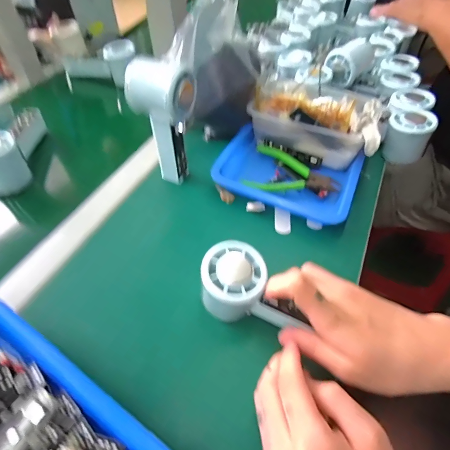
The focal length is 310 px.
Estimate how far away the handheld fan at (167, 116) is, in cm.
36.8
